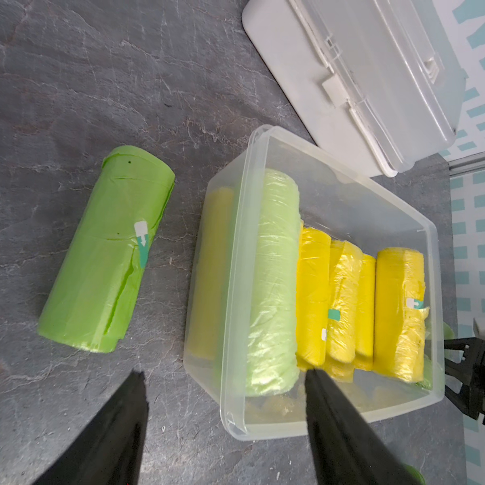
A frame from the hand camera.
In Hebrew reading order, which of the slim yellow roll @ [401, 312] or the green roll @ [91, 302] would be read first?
the slim yellow roll

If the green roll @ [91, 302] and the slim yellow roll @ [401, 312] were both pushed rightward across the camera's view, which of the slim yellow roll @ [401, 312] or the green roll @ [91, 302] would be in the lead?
the slim yellow roll

